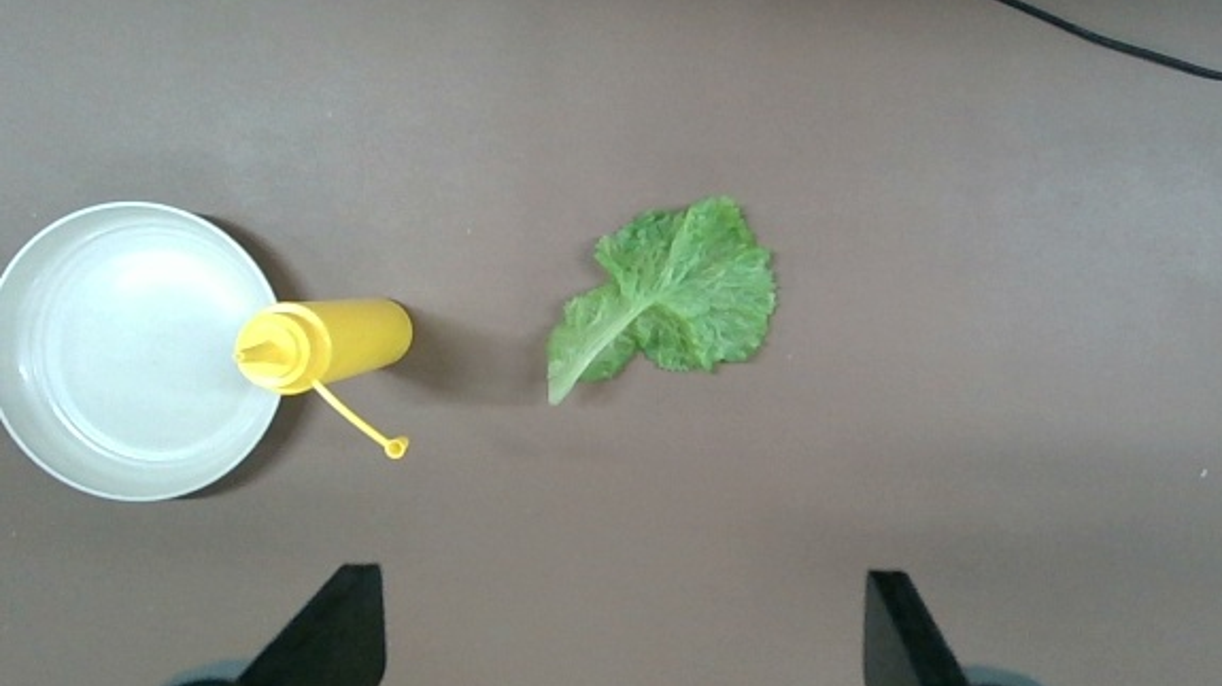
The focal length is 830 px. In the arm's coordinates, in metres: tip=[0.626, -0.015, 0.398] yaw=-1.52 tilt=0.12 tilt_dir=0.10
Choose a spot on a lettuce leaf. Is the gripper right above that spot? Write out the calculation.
Lettuce leaf: at (687, 298)
Going straight down, the gripper lands at: (668, 379)
Offset right in the image ≈ 0.013 m
Offset up in the image ≈ 0.055 m
Image right, in the arm's axes = (cos(yaw), sin(yaw)) = (cos(-1.52), sin(-1.52)) = (0.051, -0.999)
Image up, in the arm's axes = (-sin(yaw), cos(yaw)) = (0.999, 0.051)
Move = offset right × image right + offset up × image up = 0.013 × (0.051, -0.999) + 0.055 × (0.999, 0.051) = (0.056, -0.010) m
Goal = tip + move = (0.626, -0.015) + (0.056, -0.010) = (0.682, -0.025) m
Distance to move = √(0.056² + (-0.010)²) = 0.057 m
Lined up (within 0.02 m)? 0.057 ≥ 0.02, so no
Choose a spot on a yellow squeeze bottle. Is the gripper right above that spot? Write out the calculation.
Yellow squeeze bottle: at (294, 349)
Going straight down, the gripper lands at: (668, 379)
Offset right in the image ≈ -0.185 m
Offset up in the image ≈ 0.033 m
Image right, in the arm's axes = (cos(yaw), sin(yaw)) = (cos(-1.52), sin(-1.52)) = (0.051, -0.999)
Image up, in the arm's axes = (-sin(yaw), cos(yaw)) = (0.999, 0.051)
Move = offset right × image right + offset up × image up = -0.185 × (0.051, -0.999) + 0.033 × (0.999, 0.051) = (0.024, 0.186) m
Goal = tip + move = (0.626, -0.015) + (0.024, 0.186) = (0.650, 0.171) m
Distance to move = √(0.024² + 0.186²) = 0.188 m
Lined up (within 0.02 m)? 0.188 ≥ 0.02, so no
